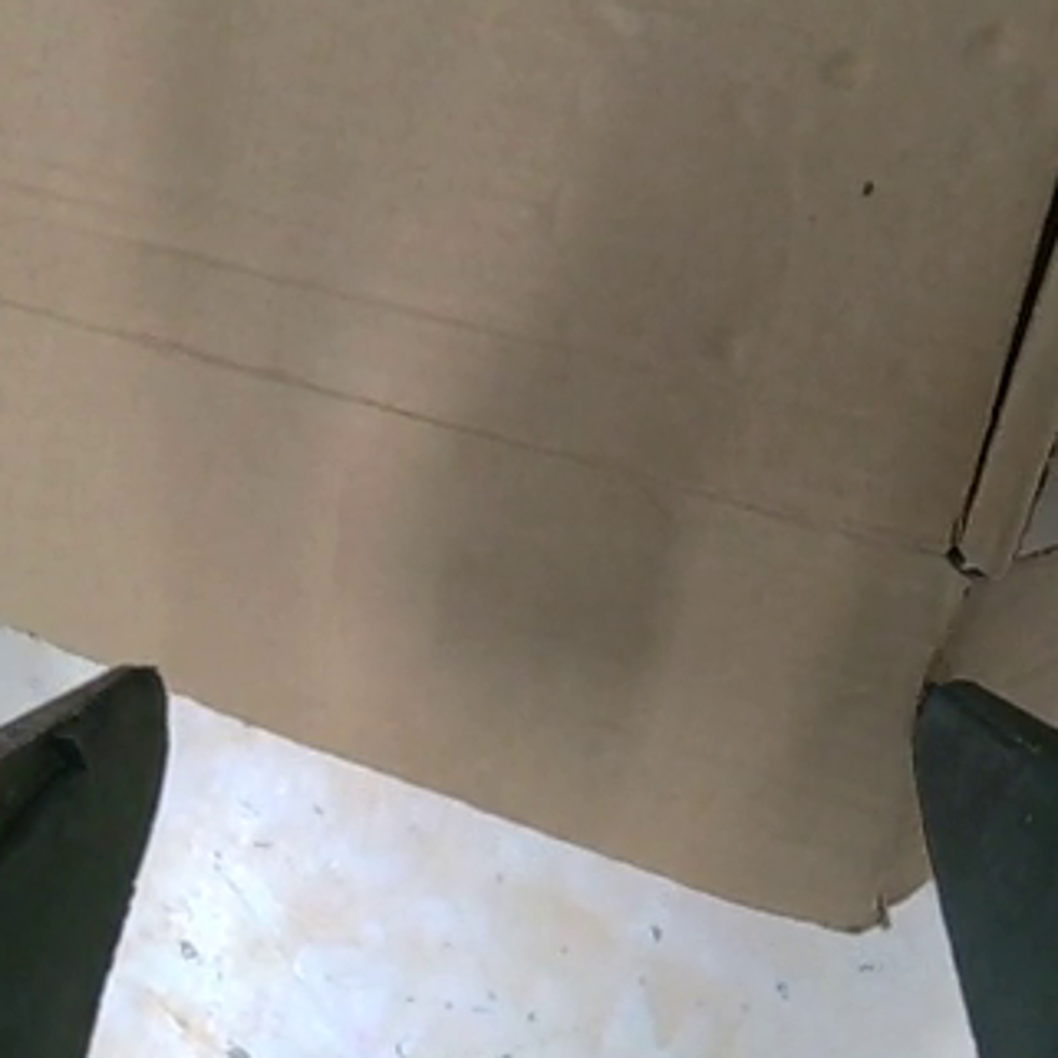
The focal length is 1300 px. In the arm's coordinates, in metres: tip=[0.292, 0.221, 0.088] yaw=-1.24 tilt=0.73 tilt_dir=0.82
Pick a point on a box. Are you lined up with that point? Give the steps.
Box: pixel (430, 242)
Where the gripper would land if it went straight down: (559, 679)
Gap right in the picture ≈ -0.015 m
Gap up in the picture ≈ 0.053 m
Picture right, in the arm's axes = (cos(yaw), sin(yaw)) = (cos(-1.24), sin(-1.24)) = (0.325, -0.946)
Picture up, in the arm's axes = (-sin(yaw), cos(yaw)) = (0.946, 0.325)
Move = gap right × picture right + gap up × picture up = -0.015 × (0.325, -0.946) + 0.053 × (0.946, 0.325) = (0.045, 0.031) m
Target = tip + move = (0.292, 0.221) + (0.045, 0.031) = (0.337, 0.252) m
Length of the move = √(0.045² + 0.031²) = 0.055 m
Lined up (within 0.02 m)? 0.055 ≥ 0.02, so no
